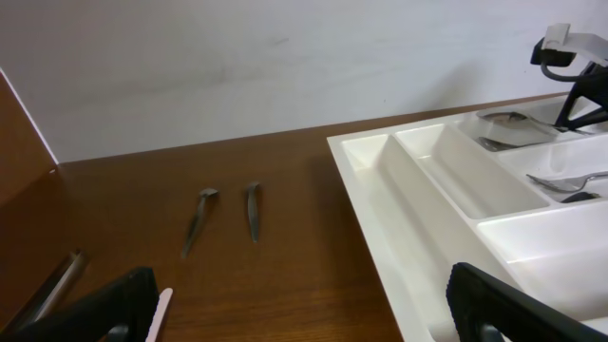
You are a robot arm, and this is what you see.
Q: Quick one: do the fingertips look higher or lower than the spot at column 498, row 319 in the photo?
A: higher
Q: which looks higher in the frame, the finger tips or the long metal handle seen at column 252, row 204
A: the long metal handle seen at column 252, row 204
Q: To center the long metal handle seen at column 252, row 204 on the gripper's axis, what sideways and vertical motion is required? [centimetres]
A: left by 7.2, down by 15.5
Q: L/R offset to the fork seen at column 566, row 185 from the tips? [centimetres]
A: right by 30.7
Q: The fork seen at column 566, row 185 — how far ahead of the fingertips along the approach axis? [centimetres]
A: 24.4
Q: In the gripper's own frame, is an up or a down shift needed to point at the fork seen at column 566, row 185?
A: down
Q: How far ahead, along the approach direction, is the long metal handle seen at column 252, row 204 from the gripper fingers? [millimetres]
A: 291
